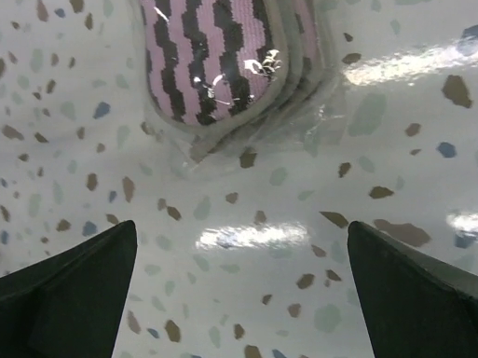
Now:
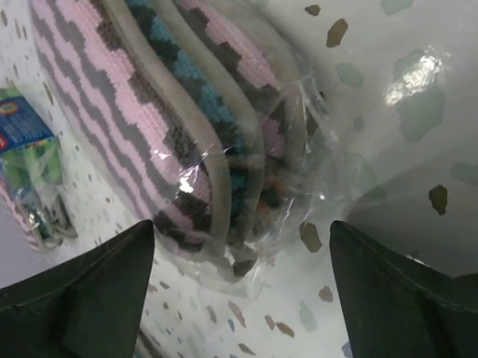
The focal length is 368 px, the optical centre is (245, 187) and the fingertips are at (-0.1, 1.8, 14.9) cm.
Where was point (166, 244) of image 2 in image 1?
[180, 107]
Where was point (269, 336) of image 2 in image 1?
[152, 214]
